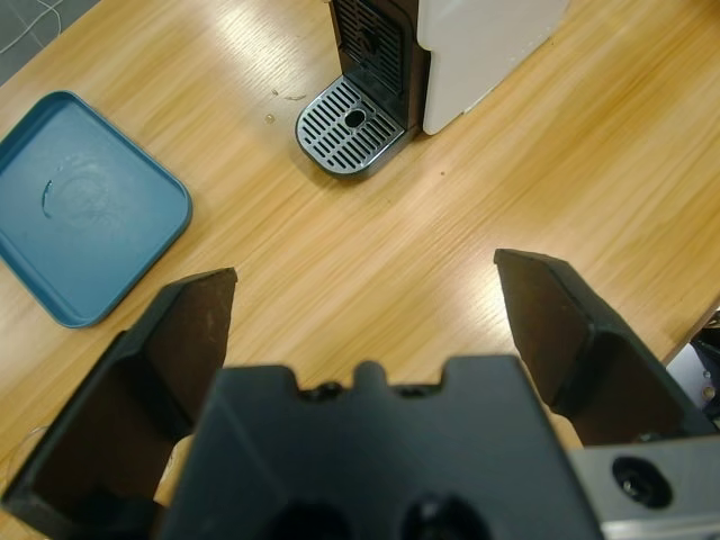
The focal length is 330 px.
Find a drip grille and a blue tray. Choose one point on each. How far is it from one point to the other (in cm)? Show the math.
Drip grille: at (352, 125), depth ≈ 30.0 cm
Blue tray: at (80, 215), depth ≈ 32.9 cm
Offset in the image plane ≈ 28.2 cm
Depth offset = 32.9 - 30.0 = 2.9 cm
Straight-line distance = sqrt(offset in the image plane^2 + depth offset^2) = sqrt(28.2^2 + 2.9^2) = 28.3 cm
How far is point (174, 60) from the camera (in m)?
0.355
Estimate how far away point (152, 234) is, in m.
0.319
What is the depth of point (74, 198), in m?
0.332
